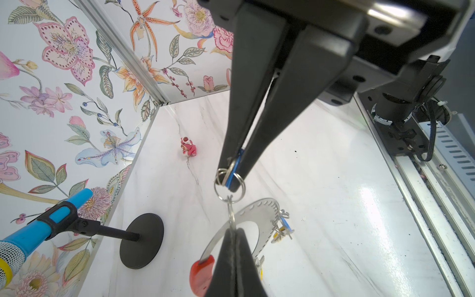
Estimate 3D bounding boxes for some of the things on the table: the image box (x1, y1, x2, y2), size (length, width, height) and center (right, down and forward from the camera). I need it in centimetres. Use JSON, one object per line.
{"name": "black microphone stand", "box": [35, 201, 164, 269], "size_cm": [10.8, 9.7, 18.8], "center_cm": [-25.5, 16.2, 34.3]}
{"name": "small pink figurine", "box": [181, 137, 197, 157], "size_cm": [3.4, 2.5, 5.8], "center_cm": [-14.6, 0.1, 49.9]}

